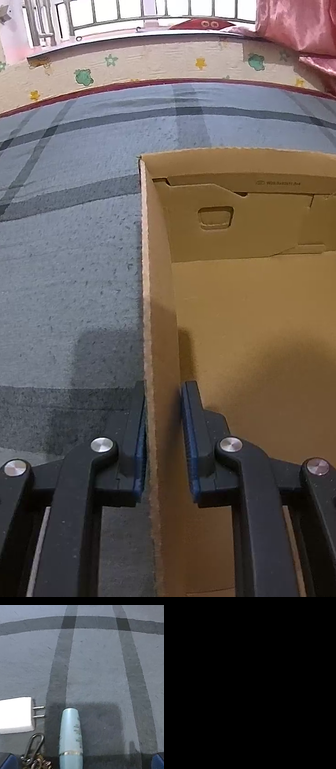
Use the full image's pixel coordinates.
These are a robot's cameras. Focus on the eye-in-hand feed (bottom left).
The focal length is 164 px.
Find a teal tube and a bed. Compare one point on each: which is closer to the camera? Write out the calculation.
Teal tube: at (71, 745), depth ≈ 16.9 cm
Bed: at (141, 671), depth ≈ 24.7 cm
Compare the depths: 16.9 < 24.7
Closer: teal tube
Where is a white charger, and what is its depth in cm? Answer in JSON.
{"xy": [14, 716], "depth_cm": 18.6}
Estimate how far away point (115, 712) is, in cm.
21.0
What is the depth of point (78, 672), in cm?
24.4
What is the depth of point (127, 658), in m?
0.261
